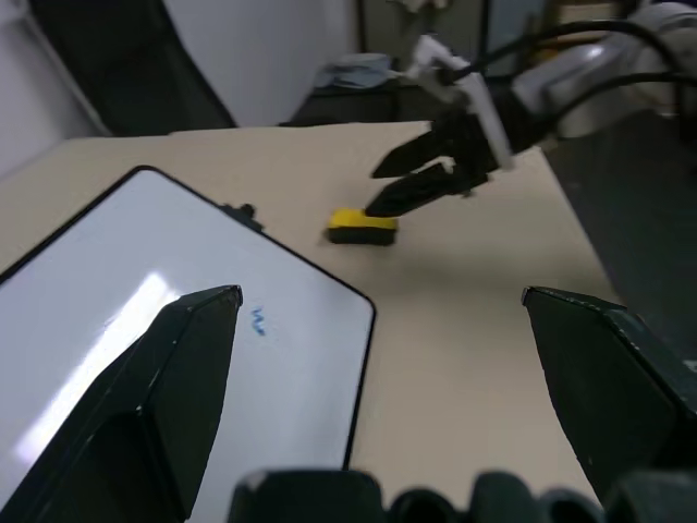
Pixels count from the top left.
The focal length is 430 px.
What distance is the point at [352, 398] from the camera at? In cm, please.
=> 27.4 centimeters
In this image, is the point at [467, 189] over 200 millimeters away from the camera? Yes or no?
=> yes
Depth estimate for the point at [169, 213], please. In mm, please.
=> 272 millimeters
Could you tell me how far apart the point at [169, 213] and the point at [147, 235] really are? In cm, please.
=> 2.5 centimeters
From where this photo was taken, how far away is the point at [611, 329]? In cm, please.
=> 7.2 centimeters
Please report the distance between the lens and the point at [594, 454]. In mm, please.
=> 75 millimeters
